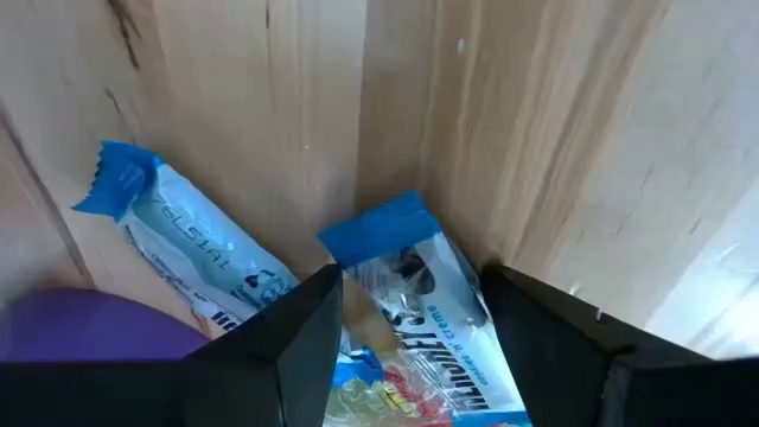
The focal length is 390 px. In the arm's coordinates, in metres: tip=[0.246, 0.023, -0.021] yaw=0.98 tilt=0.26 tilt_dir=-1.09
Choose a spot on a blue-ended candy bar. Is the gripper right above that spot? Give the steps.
Blue-ended candy bar: at (422, 301)
Spot straight below the gripper: (422, 280)
Error right in the picture ≈ 0.000 m
Error up in the picture ≈ 0.009 m, after correcting for the viewing angle (in raw pixels, the point is below the landing spot)
Picture right, in the arm's axes = (cos(yaw), sin(yaw)) = (cos(0.98), sin(0.98)) = (0.557, 0.830)
Picture up, in the arm's axes = (-sin(yaw), cos(yaw)) = (-0.830, 0.557)
Move = error right × picture right + error up × picture up = 0.000 × (0.557, 0.830) + 0.009 × (-0.830, 0.557) = (-0.007, 0.005) m
Target = tip + move = (0.246, 0.023) + (-0.007, 0.005) = (0.239, 0.028) m
Distance to move = √((-0.007)² + 0.005²) = 0.009 m
Lined up (within 0.02 m)? 0.009 < 0.02, so yes
